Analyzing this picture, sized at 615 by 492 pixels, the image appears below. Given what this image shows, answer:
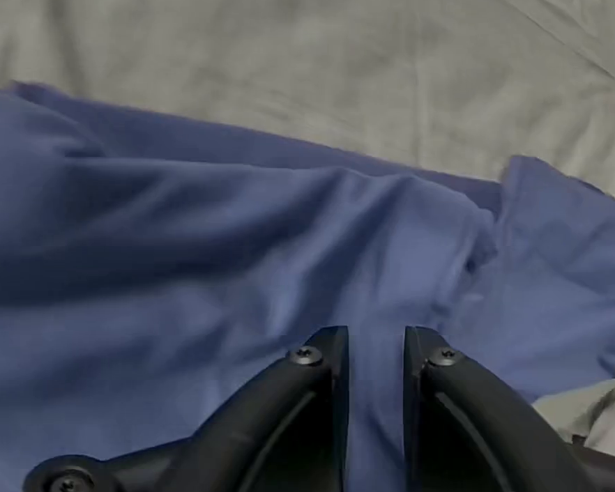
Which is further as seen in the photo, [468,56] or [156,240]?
[468,56]

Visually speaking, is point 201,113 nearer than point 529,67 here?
Yes

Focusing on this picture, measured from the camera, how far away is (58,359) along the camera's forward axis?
0.395 feet

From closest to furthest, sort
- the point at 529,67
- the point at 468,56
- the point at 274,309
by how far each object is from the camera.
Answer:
the point at 274,309 < the point at 468,56 < the point at 529,67

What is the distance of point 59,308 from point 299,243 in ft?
0.309

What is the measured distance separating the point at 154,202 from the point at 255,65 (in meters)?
0.083

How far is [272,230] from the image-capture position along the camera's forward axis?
15.5 cm

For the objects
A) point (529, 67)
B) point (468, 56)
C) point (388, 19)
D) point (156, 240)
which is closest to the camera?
point (156, 240)

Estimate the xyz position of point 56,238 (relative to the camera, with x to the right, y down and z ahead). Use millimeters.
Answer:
(-83, 2, 117)

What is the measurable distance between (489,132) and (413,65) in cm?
7.4

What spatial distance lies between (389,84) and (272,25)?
74mm

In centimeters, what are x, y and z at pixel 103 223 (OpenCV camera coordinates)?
(-6.9, -0.5, 12.5)

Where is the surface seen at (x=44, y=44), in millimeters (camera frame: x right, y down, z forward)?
(-113, -73, 128)

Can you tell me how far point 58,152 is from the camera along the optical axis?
0.114 m

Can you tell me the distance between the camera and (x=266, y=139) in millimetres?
160

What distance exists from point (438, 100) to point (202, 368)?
195mm

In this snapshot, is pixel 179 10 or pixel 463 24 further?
pixel 463 24

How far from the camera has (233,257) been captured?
15.2 centimetres

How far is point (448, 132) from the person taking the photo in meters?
0.222

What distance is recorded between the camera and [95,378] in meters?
0.127

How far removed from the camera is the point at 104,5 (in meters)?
0.139

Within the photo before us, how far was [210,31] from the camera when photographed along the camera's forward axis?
161mm

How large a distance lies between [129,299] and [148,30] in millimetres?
111
